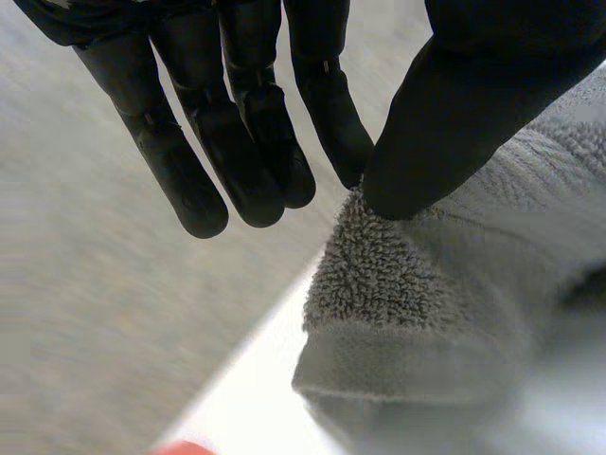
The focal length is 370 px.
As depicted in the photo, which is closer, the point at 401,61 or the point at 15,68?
the point at 15,68

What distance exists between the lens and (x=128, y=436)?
0.501 m

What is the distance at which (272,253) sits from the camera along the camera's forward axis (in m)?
0.572

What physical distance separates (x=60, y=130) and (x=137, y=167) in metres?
0.100

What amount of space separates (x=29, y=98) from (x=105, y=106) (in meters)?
0.083

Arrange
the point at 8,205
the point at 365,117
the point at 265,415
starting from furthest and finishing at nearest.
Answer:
1. the point at 365,117
2. the point at 8,205
3. the point at 265,415

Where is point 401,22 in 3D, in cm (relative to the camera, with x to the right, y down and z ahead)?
(17.3, -36.8, 65.2)

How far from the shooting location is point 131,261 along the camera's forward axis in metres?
0.499

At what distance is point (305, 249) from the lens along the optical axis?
1.942 feet

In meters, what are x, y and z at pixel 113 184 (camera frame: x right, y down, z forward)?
(-0.253, -0.061, 0.490)

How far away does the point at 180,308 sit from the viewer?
1.717ft

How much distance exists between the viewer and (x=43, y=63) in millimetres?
459

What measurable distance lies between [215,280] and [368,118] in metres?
0.365

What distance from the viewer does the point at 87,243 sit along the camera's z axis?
1.573ft

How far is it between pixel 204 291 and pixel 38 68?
35.3 centimetres

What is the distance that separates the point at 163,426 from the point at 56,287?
0.782 feet

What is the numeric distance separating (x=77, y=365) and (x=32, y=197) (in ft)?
0.724

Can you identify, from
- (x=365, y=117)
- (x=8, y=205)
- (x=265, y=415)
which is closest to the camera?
(x=265, y=415)

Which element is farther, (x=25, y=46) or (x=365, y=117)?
(x=365, y=117)

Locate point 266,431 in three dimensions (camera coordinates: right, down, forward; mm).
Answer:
(-35, 190, 349)

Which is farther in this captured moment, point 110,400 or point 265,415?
point 110,400

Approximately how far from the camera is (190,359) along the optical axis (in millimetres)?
530

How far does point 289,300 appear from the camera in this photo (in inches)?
21.64
